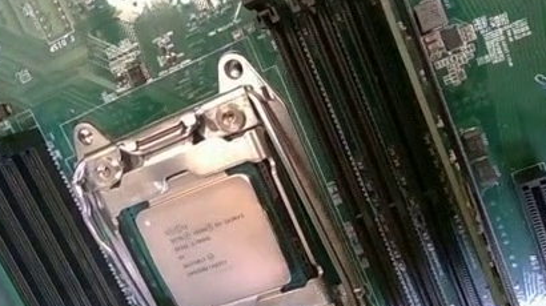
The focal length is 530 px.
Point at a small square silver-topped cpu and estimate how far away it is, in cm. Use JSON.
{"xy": [209, 237], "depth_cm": 16.4}
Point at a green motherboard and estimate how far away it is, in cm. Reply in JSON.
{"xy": [100, 9], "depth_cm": 15.9}
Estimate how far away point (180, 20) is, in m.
0.15
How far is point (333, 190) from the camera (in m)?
0.16
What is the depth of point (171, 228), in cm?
16.6
